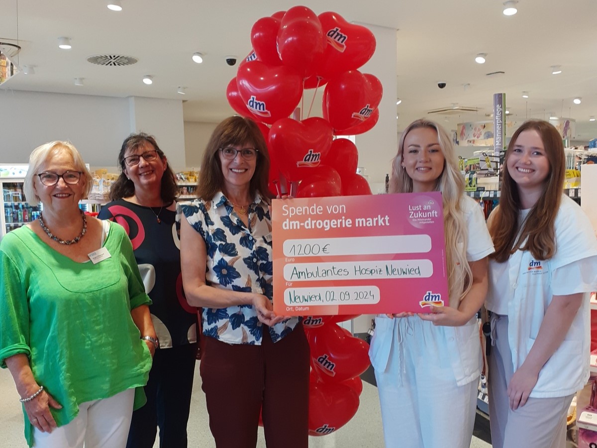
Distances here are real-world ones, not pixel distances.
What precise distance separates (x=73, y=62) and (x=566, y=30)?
665 centimetres

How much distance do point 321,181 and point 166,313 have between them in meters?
0.91

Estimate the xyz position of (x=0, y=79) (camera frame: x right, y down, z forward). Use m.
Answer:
(-3.12, -1.51, 4.79)

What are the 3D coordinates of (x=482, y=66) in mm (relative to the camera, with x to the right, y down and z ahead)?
(3032, -2582, 7527)

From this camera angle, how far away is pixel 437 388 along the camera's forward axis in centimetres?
160

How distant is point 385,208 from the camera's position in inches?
64.1

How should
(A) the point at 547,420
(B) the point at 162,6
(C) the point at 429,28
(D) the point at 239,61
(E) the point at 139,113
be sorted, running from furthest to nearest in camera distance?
(E) the point at 139,113, (D) the point at 239,61, (C) the point at 429,28, (B) the point at 162,6, (A) the point at 547,420

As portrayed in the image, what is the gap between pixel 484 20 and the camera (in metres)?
5.32

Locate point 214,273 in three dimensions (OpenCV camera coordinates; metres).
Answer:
(-0.30, 0.18, 1.65)

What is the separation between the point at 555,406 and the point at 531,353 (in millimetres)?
214

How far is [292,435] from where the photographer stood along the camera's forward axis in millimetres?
1733

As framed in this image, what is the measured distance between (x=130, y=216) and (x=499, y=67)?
24.0 feet

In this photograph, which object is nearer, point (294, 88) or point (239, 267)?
point (239, 267)

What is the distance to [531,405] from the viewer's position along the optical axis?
1637 mm

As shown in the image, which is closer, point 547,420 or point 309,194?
point 547,420

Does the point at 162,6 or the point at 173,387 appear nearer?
the point at 173,387

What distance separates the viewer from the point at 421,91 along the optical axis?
9453 millimetres

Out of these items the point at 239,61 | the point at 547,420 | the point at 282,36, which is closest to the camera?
the point at 547,420

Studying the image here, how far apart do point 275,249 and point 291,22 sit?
102cm

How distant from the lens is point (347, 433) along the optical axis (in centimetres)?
304

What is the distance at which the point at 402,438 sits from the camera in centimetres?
172

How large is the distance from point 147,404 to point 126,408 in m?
0.41

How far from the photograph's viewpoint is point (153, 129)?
30.1ft
